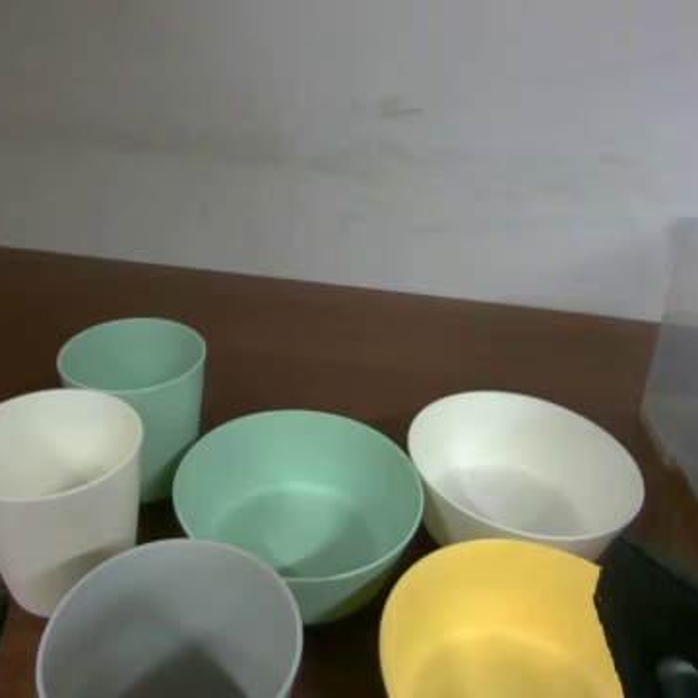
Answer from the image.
Question: Starting from the centre of the picture, which direction leads away from the grey cup at pixel (177, 621), right or left?
Answer: Right

Question: Camera's view: is leftward or rightward the way to push the grey cup at pixel (177, 621) so it ends up touching the green cup at pixel (297, 485)?
Answer: Rightward

Question: Lowering the maximum range of a depth filter until one of the green cup at pixel (297, 485) or the grey cup at pixel (177, 621) is dropped, which goes first?
Answer: The green cup

